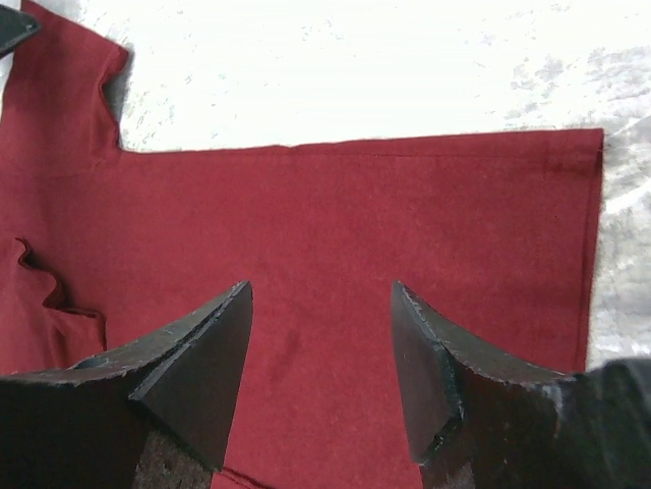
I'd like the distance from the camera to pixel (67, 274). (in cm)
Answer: 38.9 cm
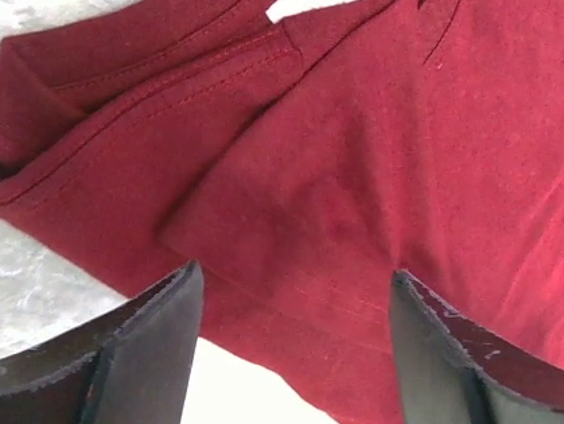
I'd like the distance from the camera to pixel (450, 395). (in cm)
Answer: 8.2 cm
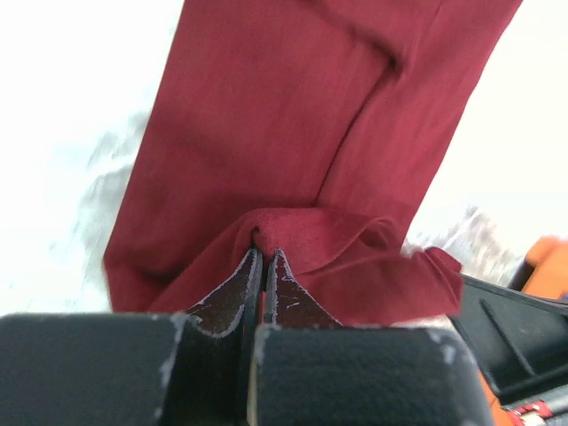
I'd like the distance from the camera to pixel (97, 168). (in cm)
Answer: 17.6 cm
